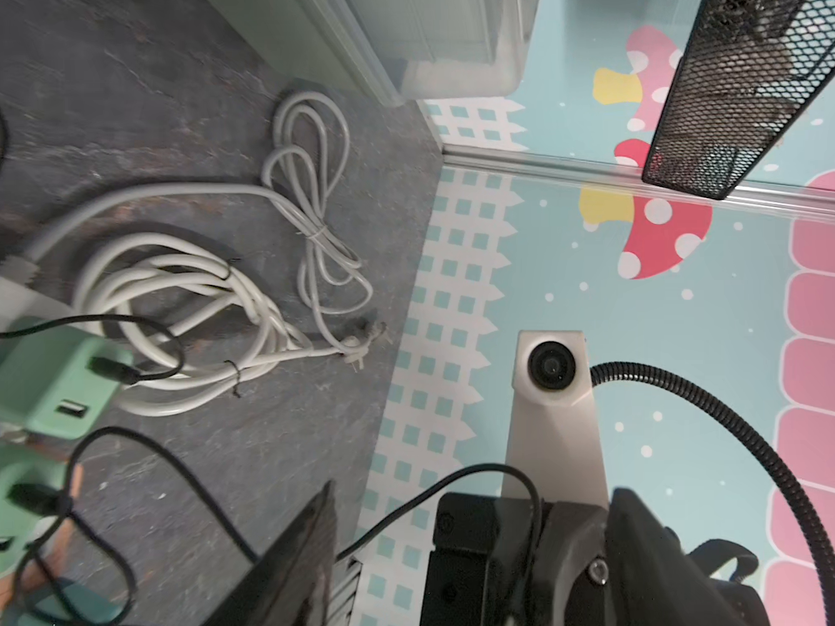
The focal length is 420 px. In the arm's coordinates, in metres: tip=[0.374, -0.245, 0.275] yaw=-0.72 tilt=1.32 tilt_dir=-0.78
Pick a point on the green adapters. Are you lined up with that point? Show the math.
Green adapters: pixel (46, 381)
Going straight down, the gripper lands: left of the picture
Offset right in the picture ~ 0.027 m
Offset up in the picture ~ -0.027 m
Picture right, in the arm's axes = (cos(yaw), sin(yaw)) = (cos(-0.72), sin(-0.72)) = (0.752, -0.659)
Picture up, in the arm's axes = (-sin(yaw), cos(yaw)) = (0.659, 0.752)
Move = offset right * picture right + offset up * picture up = 0.027 * (0.752, -0.659) + (-0.027) * (0.659, 0.752) = (0.003, -0.038) m
Goal = tip + move = (0.374, -0.245) + (0.003, -0.038) = (0.377, -0.283) m
Length of the move = sqrt(0.003**2 + (-0.038)**2) = 0.038 m
Lined up (within 0.02 m)? 0.038 >= 0.02, so no
